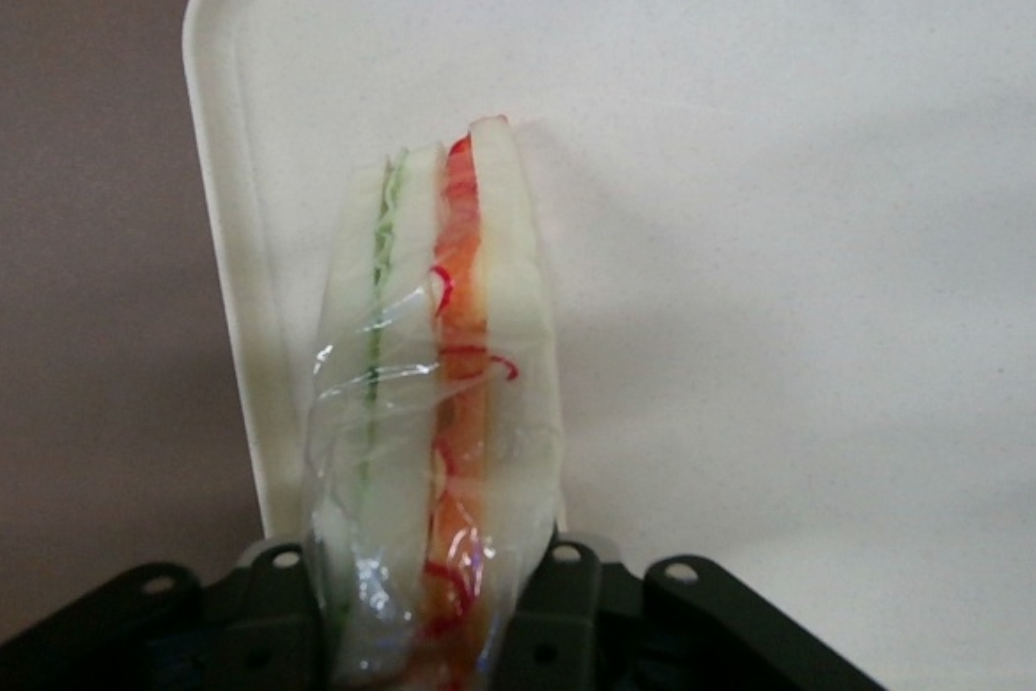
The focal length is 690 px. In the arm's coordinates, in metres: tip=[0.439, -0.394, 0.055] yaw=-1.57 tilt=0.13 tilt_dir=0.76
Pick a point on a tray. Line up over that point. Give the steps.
Tray: at (806, 195)
Going straight down, the gripper lands at: (476, 495)
Error right in the image ≈ 0.091 m
Error up in the image ≈ 0.071 m
Image right, in the arm's axes = (cos(yaw), sin(yaw)) = (cos(-1.57), sin(-1.57)) = (0.001, -1.000)
Image up, in the arm's axes = (-sin(yaw), cos(yaw)) = (1.000, 0.001)
Move = error right × image right + error up × image up = 0.091 × (0.001, -1.000) + 0.071 × (1.000, 0.001) = (0.071, -0.091) m
Target = tip + move = (0.439, -0.394) + (0.071, -0.091) = (0.510, -0.485) m
Distance to move = √(0.071² + (-0.091)²) = 0.115 m
Lined up before the move (within 0.02 m)? 0.115 ≥ 0.02, so no
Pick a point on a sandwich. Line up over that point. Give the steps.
Sandwich: at (436, 408)
Going straight down, the gripper lands at: (476, 495)
Error right in the image ≈ 0.000 m
Error up in the image ≈ 0.032 m
Image right, in the arm's axes = (cos(yaw), sin(yaw)) = (cos(-1.57), sin(-1.57)) = (0.001, -1.000)
Image up, in the arm's axes = (-sin(yaw), cos(yaw)) = (1.000, 0.001)
Move = error right × image right + error up × image up = 0.000 × (0.001, -1.000) + 0.032 × (1.000, 0.001) = (0.032, 0.000) m
Target = tip + move = (0.439, -0.394) + (0.032, 0.000) = (0.471, -0.394) m
Distance to move = √(0.032² + 0.000²) = 0.032 m
Lined up before the move (within 0.02 m)? 0.032 ≥ 0.02, so no
